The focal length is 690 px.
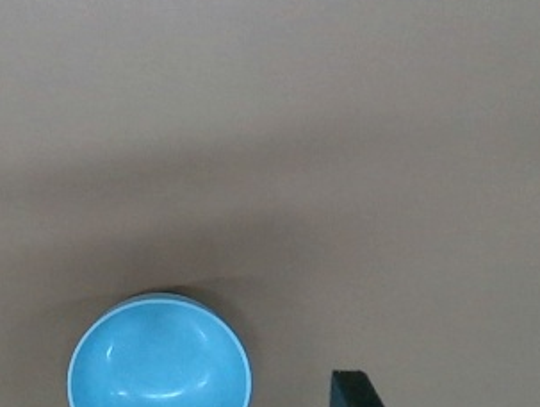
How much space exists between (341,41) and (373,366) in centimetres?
26.4

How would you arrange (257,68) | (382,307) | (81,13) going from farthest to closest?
(382,307), (257,68), (81,13)

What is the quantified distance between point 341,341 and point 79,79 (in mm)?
294

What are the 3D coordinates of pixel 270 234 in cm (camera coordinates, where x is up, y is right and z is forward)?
(-2.3, -0.1, 54.8)

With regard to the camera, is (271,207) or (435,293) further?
(435,293)

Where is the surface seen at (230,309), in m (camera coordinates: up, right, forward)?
(-0.083, -0.033, 0.561)

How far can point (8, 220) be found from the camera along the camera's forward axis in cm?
51.4

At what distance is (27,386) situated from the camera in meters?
0.556

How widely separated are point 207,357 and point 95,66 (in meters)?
0.240

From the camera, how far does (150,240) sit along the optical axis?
1.756 feet

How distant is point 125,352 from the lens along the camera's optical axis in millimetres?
546

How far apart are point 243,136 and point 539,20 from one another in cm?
23.6

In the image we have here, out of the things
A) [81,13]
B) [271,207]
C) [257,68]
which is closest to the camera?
[81,13]

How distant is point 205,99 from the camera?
510 millimetres

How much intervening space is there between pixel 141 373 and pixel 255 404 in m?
0.099

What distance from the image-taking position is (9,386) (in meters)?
0.553

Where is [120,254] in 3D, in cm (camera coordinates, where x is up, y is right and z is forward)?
(-3.9, -11.7, 53.5)

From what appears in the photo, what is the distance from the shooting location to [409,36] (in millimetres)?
520

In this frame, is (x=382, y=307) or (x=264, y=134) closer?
(x=264, y=134)

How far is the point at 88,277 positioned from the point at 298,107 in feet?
0.686

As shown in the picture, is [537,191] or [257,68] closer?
[257,68]

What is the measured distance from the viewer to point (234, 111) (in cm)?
51.6

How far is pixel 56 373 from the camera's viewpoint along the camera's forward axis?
1.824 ft
